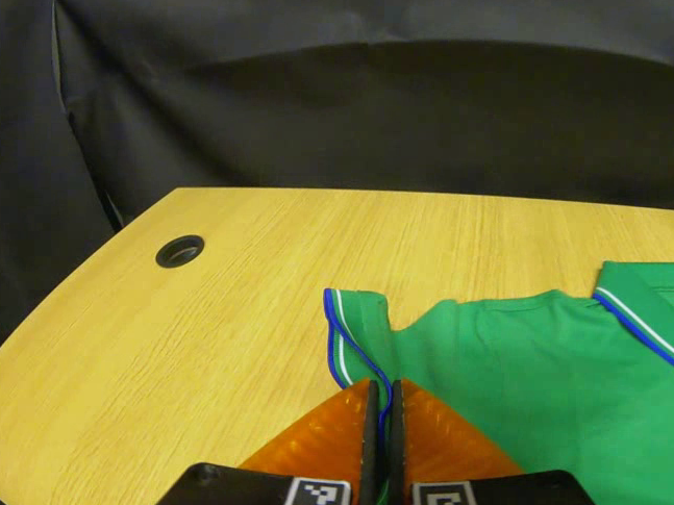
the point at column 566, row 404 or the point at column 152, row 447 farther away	The point at column 152, row 447.
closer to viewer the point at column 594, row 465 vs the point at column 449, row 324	The point at column 594, row 465.
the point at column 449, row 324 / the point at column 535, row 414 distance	9.4 centimetres.
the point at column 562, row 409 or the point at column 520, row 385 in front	The point at column 562, row 409.
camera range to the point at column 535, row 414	14.4 centimetres.
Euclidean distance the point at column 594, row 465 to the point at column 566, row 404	5.0 centimetres.
